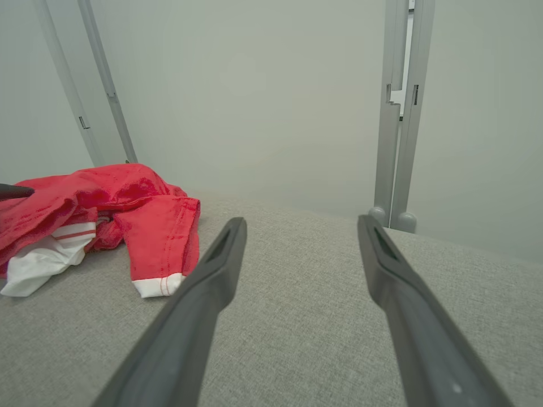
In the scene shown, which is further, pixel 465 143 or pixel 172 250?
pixel 465 143

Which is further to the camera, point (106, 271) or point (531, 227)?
point (531, 227)

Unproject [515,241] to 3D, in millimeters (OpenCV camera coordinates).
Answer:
(458, 72, 485)

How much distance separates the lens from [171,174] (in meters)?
1.067

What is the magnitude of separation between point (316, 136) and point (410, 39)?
0.863ft

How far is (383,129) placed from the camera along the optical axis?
0.553 metres

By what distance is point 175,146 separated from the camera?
984mm

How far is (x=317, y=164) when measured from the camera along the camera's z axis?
0.679 metres

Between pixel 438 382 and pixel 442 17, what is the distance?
21.89 inches

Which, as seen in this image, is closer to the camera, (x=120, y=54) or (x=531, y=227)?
(x=531, y=227)

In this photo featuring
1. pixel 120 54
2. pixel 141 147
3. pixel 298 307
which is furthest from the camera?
pixel 141 147

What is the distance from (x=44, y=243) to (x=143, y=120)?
84.4 cm

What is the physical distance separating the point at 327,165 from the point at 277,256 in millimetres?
424

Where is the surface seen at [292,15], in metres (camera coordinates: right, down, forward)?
(0.044, -0.387, 0.566)

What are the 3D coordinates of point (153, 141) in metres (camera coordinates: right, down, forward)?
(-0.429, -0.226, 1.047)

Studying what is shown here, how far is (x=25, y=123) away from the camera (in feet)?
2.856

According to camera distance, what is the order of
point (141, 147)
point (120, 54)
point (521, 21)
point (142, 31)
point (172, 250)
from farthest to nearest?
point (141, 147), point (120, 54), point (142, 31), point (521, 21), point (172, 250)

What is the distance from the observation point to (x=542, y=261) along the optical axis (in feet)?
1.537

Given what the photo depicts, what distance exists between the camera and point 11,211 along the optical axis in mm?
296

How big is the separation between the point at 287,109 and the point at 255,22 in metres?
0.199

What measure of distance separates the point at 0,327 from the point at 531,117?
70.6 centimetres

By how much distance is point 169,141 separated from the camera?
0.988 m

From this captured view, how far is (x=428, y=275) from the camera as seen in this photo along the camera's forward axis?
24.2 centimetres
